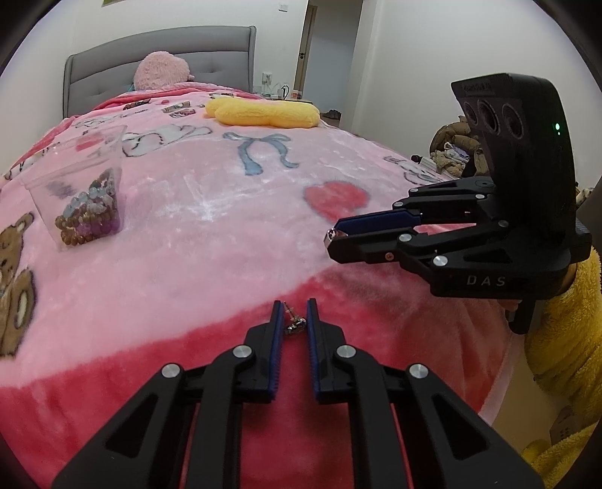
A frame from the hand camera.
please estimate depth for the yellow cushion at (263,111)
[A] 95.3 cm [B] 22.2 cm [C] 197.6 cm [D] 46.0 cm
[D] 46.0 cm

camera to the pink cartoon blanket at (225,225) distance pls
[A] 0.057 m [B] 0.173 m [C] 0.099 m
[B] 0.173 m

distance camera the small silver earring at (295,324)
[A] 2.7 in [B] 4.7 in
[B] 4.7 in

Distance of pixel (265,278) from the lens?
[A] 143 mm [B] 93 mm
[A] 143 mm

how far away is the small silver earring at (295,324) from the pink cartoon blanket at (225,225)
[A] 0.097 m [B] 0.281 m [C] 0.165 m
[A] 0.097 m

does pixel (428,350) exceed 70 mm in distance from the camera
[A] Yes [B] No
[A] Yes

